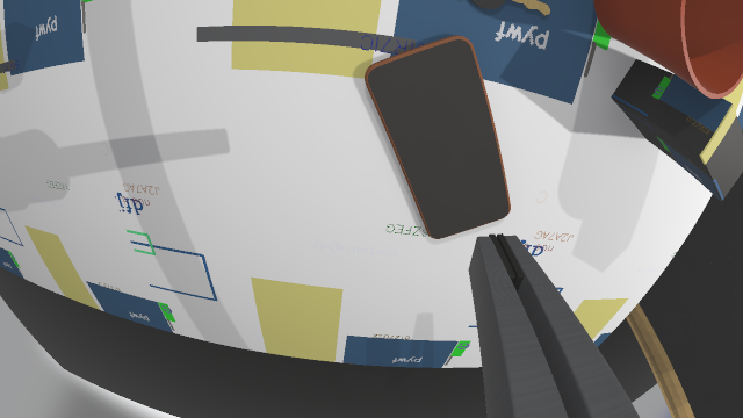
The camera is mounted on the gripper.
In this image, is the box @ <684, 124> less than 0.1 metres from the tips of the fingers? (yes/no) no
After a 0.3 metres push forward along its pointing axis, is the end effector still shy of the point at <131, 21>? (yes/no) no
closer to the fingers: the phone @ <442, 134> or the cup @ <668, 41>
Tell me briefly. The phone sits closer.
